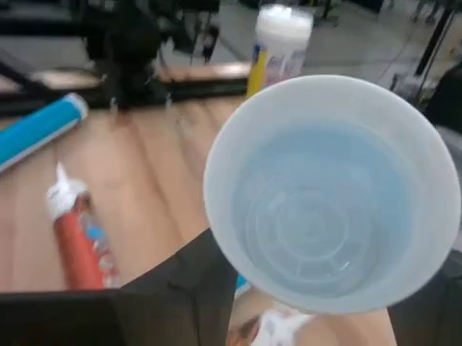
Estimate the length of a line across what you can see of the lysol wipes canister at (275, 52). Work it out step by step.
Actual span ≈ 9.6 cm
Edges: (254, 49), (304, 56)
Span in the image = √((304 − 254)² + (56 − 49)²) = 50 px
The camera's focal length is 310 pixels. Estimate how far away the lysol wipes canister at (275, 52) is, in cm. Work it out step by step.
Depth = focal length × actual span ÷ span in the image = 310 × 9.6 ÷ 50 = 59.5 cm
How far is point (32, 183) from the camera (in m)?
0.447
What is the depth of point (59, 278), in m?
0.350
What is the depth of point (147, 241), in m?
0.407
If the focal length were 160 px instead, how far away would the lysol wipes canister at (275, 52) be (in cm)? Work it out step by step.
Depth = focal length × actual span ÷ span in the image = 160 × 9.6 ÷ 50 = 30.7 cm
